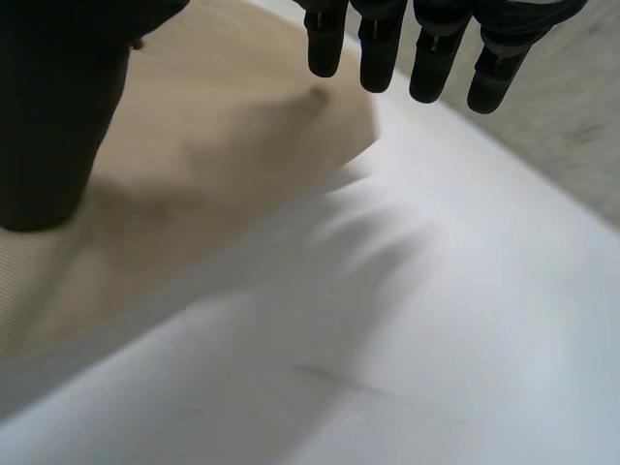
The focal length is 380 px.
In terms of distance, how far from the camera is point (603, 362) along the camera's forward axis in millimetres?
238

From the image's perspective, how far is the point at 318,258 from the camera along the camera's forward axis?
7.93 inches

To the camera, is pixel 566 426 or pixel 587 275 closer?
pixel 566 426

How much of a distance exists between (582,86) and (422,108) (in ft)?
0.644

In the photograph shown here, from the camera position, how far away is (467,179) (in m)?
0.376

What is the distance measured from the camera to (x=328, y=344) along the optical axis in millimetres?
165

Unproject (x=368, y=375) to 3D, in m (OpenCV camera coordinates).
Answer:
(0.026, 0.062, 0.161)

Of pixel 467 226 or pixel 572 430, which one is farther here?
pixel 467 226

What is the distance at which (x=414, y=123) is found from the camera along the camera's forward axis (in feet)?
1.430

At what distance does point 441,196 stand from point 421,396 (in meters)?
0.195

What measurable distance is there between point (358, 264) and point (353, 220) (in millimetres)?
38

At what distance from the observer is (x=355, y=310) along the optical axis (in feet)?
0.604

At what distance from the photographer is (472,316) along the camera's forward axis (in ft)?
0.710

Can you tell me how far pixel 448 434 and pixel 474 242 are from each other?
162mm

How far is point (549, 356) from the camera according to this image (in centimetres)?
21.9

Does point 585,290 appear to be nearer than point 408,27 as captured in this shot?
Yes

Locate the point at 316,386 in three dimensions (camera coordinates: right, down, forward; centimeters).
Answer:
(0.4, 6.1, 14.9)

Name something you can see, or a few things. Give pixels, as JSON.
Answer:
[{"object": "tan garment", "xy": [213, 145]}]
